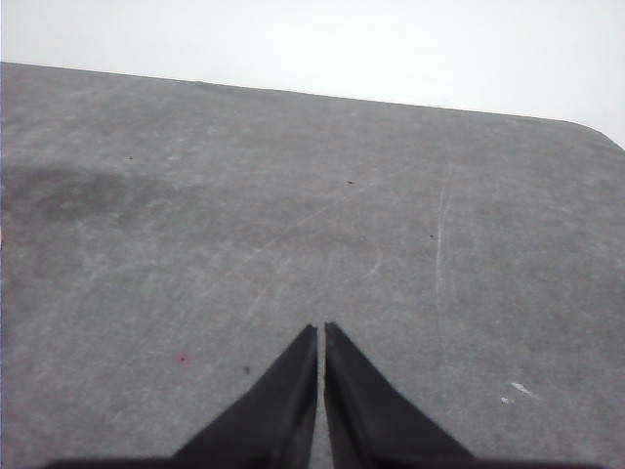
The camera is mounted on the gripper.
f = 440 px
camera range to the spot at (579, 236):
40 cm.
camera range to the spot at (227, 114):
58 cm.
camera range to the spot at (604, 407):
25 cm.
